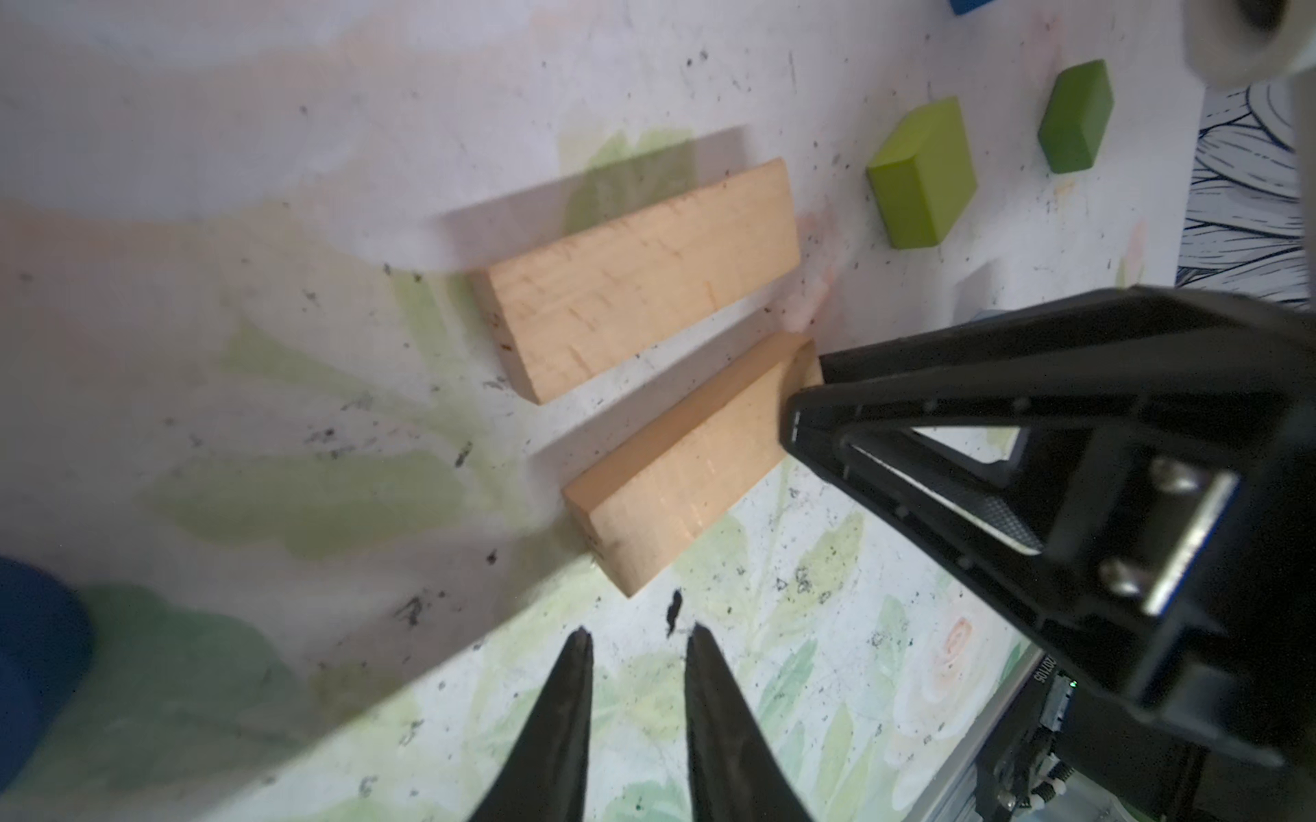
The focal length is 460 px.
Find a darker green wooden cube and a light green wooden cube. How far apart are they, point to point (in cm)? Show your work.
Darker green wooden cube: pixel (1075, 117), depth ≈ 19.6 cm
Light green wooden cube: pixel (922, 175), depth ≈ 13.7 cm
Offset across the image ≈ 11.3 cm
Depth offset = 19.6 - 13.7 = 5.9 cm
Straight-line distance = √(offset across the image² + depth offset²) = √(11.3² + 5.9²) = 12.7 cm
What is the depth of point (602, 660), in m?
0.121
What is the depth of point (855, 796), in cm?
21.4
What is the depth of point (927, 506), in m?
0.109
